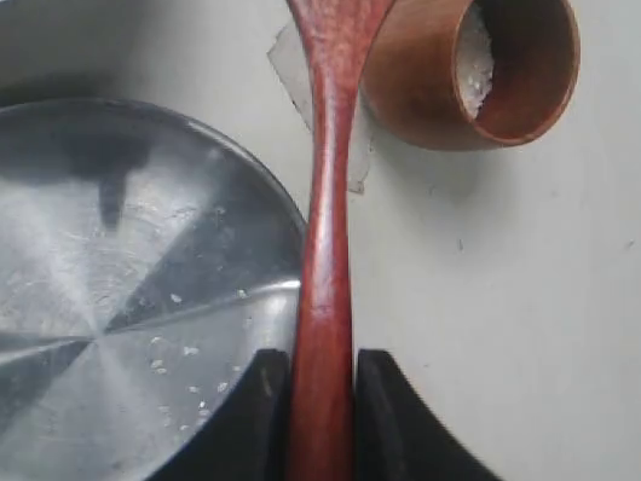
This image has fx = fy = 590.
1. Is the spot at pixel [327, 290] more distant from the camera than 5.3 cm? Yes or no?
yes
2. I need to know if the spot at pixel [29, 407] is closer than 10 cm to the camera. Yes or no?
no
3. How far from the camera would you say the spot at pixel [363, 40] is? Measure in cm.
Its depth is about 13 cm.
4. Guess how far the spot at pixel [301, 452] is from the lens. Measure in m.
About 0.10 m from the camera.
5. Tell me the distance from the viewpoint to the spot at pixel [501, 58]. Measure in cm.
I'd estimate 28 cm.
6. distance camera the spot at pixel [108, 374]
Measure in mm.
Its depth is about 265 mm.
